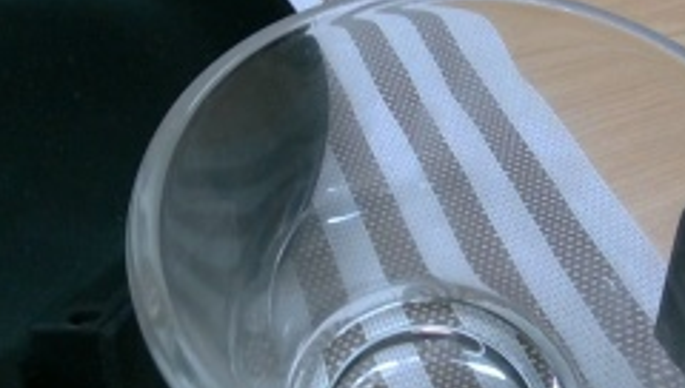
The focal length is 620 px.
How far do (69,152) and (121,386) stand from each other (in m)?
0.119

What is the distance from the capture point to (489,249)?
0.412 ft

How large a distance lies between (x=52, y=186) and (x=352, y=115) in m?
0.102

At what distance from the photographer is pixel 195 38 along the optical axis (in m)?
0.198

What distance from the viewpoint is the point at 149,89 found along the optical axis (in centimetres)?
18.8

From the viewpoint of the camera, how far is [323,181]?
0.356 feet

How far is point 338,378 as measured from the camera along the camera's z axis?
4.80 inches

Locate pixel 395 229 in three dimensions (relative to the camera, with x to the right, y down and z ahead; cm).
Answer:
(1.1, 0.7, 12.4)

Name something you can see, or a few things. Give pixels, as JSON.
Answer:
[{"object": "clear glass", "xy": [489, 266]}]

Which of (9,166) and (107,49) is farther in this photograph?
(107,49)

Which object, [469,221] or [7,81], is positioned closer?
[469,221]

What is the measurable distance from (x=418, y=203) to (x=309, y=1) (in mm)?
137

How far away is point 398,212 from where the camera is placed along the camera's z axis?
12.1 centimetres

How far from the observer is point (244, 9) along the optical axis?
19.2 cm

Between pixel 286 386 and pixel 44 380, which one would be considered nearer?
pixel 44 380

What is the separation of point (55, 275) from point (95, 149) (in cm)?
4.0

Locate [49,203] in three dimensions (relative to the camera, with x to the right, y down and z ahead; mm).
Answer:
(-74, 3, 163)

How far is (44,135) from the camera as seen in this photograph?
178mm
